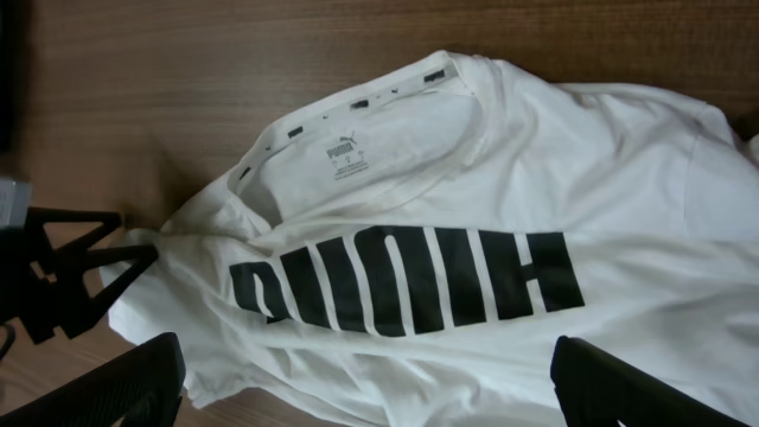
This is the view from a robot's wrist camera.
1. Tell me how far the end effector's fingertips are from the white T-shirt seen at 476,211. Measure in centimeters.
Something like 18.1 cm.
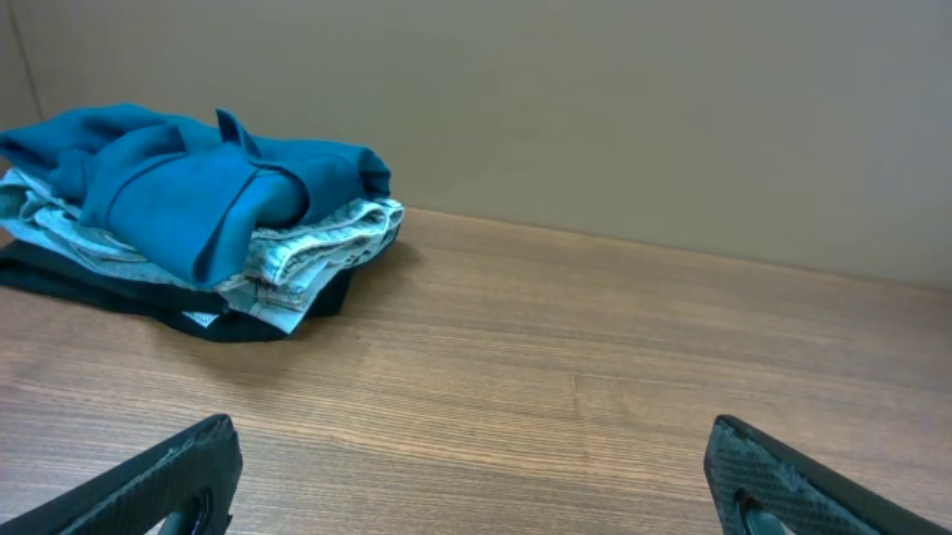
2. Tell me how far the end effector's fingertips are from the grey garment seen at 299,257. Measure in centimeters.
Something like 28.3 cm.
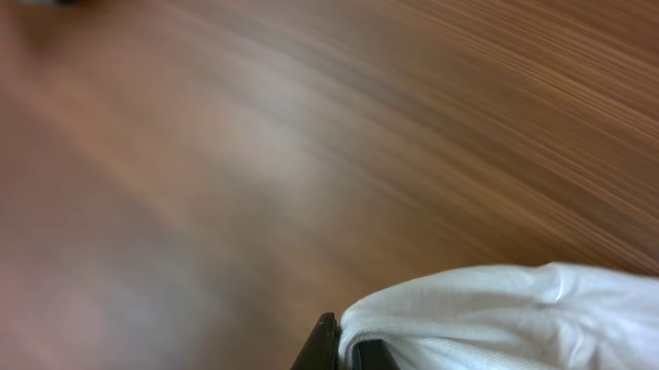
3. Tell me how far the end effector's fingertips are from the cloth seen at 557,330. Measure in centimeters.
Something like 13.8 cm.
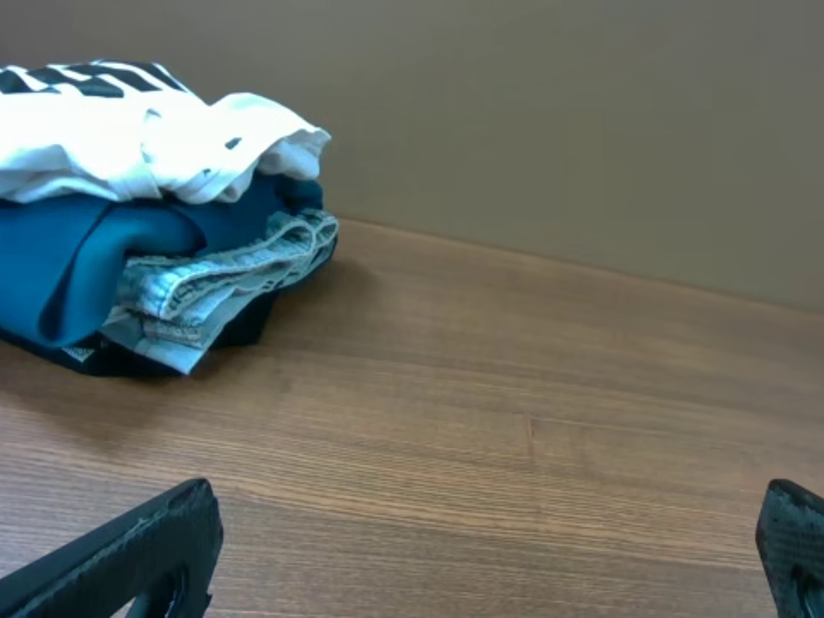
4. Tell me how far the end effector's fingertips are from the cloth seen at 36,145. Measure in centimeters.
Something like 31.6 cm.
